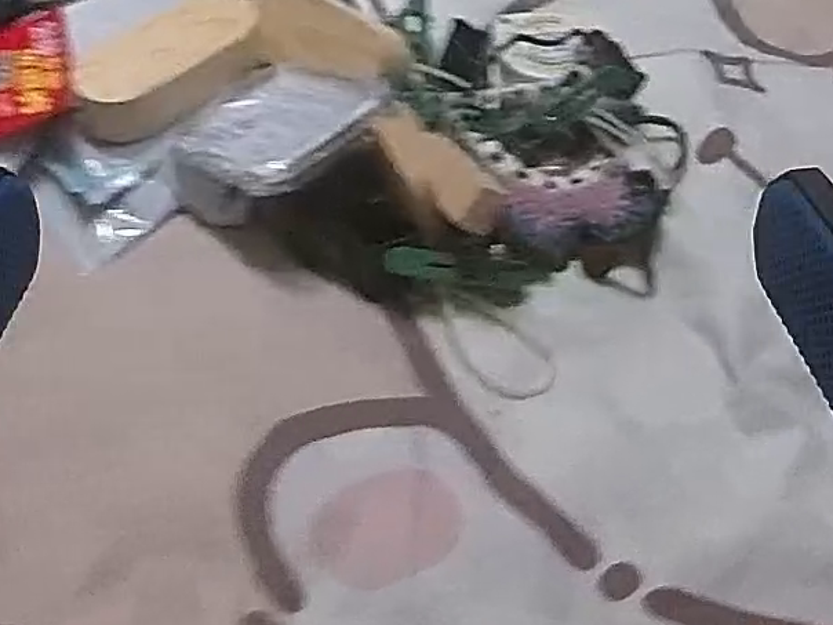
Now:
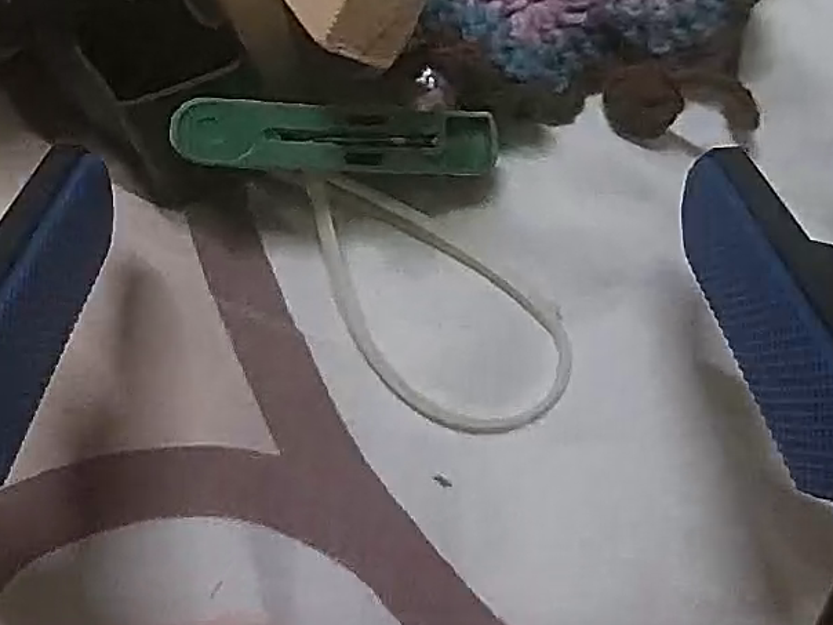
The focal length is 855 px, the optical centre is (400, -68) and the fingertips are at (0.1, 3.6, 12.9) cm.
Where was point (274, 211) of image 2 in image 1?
[420, 302]
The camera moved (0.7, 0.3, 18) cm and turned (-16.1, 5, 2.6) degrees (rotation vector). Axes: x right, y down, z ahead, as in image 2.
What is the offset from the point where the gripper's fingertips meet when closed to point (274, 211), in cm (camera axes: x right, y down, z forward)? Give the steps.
Match in image 1: (420, 302)
Lens distortion: too large to triangulate
Depth by eye ≈ 13.6 cm
Right of the camera ≈ -2.1 cm
Down from the camera ≈ 4.6 cm
From the fingertips = (right, down, depth) - fingertips = (-2.1, 4.6, 13.6) - (0.1, 3.6, 12.9) = (-2.2, 1.0, 0.7) cm
Would closing now pinch that exact spot? maybe
